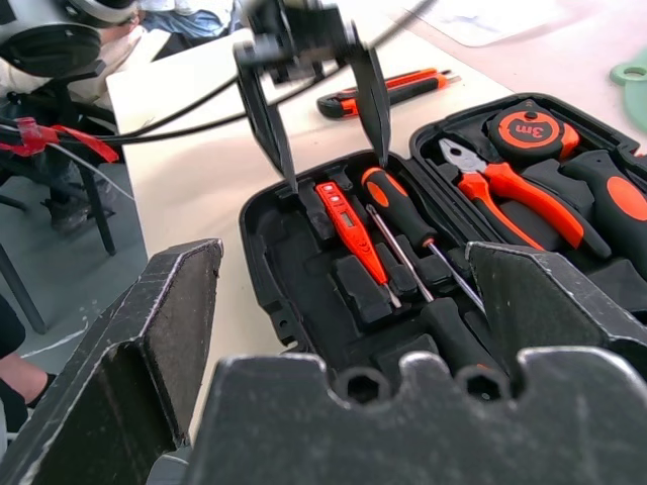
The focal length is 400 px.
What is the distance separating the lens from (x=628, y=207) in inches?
9.93

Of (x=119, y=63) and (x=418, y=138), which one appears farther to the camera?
(x=119, y=63)

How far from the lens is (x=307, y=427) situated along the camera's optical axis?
0.141 ft

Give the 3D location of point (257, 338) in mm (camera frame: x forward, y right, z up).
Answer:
(269, -42, -67)

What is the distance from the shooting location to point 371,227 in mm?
298

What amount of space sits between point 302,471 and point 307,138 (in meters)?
0.388

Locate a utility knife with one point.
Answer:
[389,91]

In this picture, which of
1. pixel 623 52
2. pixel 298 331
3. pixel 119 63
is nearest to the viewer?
pixel 298 331

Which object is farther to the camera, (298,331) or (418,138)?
(418,138)

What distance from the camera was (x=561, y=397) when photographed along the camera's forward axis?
46mm

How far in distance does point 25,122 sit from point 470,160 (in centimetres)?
34.5

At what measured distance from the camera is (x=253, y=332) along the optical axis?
0.895 ft

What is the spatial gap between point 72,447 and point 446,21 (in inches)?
23.37

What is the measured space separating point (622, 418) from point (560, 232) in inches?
9.98

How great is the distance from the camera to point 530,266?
75 millimetres

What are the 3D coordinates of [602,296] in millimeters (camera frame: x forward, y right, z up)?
(65, 46, -9)

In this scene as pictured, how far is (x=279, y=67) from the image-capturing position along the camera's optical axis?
0.841 feet

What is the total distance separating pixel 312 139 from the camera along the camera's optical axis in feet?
1.327
